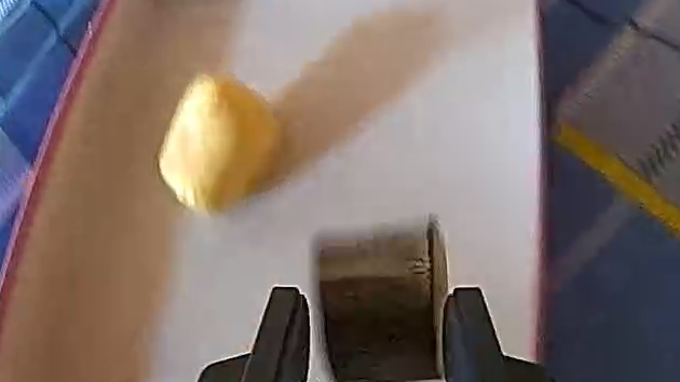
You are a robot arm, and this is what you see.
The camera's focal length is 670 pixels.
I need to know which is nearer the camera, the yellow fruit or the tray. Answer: yellow fruit
